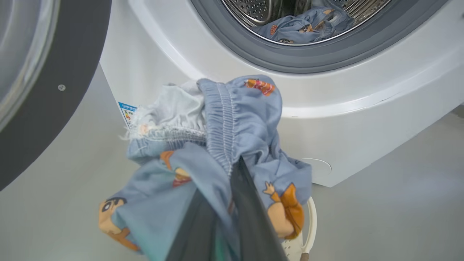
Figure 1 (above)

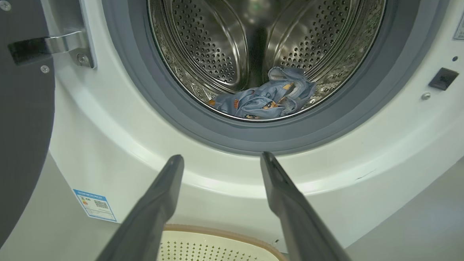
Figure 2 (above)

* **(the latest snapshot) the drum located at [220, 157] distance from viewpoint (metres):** 0.302
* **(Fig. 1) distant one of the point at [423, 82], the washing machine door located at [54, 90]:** point at [423, 82]
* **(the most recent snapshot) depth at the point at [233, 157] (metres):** 0.300
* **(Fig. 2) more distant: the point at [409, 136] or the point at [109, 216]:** point at [109, 216]
